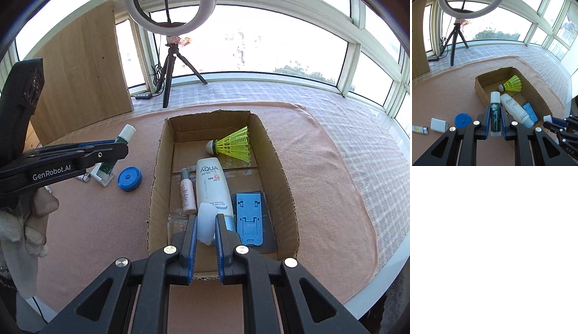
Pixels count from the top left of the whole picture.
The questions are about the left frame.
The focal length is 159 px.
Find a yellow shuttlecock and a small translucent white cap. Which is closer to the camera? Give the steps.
Yellow shuttlecock: at (234, 146), depth ≈ 24.8 cm
Small translucent white cap: at (206, 223), depth ≈ 12.1 cm
Compare the depths: 12.1 < 24.8
Closer: small translucent white cap
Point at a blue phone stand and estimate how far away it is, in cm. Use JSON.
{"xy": [249, 216], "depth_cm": 21.2}
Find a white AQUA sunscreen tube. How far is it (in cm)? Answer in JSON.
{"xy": [212, 188], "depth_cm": 22.1}
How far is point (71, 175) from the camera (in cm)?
8.6
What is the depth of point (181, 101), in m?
0.43
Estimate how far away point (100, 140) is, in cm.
36.8
